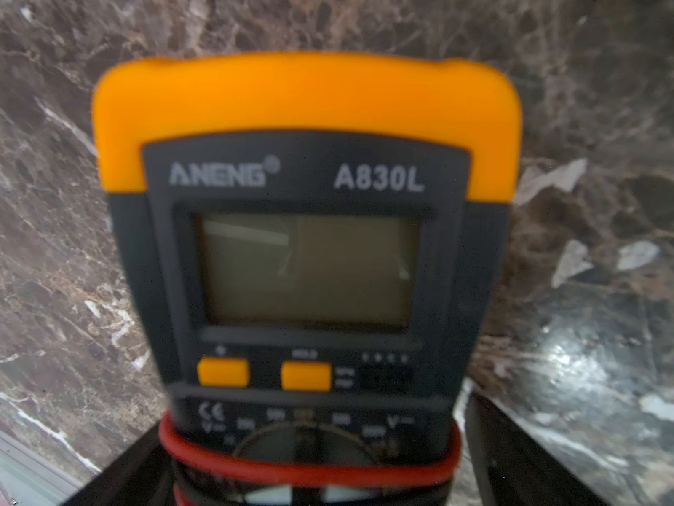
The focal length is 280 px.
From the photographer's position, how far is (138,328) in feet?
0.459

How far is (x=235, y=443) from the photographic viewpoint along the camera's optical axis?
61 millimetres

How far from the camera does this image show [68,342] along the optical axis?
16.9 cm

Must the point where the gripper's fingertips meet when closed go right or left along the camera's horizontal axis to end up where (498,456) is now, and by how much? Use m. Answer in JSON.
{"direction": "right", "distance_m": 0.044}

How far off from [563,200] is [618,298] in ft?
0.091

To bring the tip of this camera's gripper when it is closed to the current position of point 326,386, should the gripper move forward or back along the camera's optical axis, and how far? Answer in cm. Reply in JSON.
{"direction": "back", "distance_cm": 3.9}

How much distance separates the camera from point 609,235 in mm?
66

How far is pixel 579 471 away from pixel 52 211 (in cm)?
22.7

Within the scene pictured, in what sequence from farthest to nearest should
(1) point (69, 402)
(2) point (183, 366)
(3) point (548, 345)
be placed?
(1) point (69, 402) > (3) point (548, 345) > (2) point (183, 366)

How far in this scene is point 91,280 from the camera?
13.8 centimetres

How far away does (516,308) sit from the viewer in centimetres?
7.9

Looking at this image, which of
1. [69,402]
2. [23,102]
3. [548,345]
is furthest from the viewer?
[69,402]

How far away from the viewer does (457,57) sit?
63 millimetres

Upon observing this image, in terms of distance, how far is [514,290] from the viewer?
77mm

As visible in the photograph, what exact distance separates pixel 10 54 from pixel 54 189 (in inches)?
1.87

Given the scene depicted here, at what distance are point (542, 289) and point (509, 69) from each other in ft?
0.167

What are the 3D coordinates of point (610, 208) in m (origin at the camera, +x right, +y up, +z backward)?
(0.062, 0.009, -0.064)

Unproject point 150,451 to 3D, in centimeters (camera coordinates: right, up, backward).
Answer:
(-4.6, -4.5, -6.9)

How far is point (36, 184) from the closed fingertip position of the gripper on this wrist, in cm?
15.9

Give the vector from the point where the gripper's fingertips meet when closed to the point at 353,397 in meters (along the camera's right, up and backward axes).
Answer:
(0.004, 0.023, 0.038)

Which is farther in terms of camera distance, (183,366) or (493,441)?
(493,441)

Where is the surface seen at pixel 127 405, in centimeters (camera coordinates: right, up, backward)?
(-12.9, -8.8, -17.4)

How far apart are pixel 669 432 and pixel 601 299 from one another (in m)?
0.043

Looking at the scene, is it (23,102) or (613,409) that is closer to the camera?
(613,409)

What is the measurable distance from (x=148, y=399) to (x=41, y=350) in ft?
0.299

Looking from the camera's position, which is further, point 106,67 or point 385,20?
point 106,67

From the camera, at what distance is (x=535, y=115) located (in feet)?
0.205
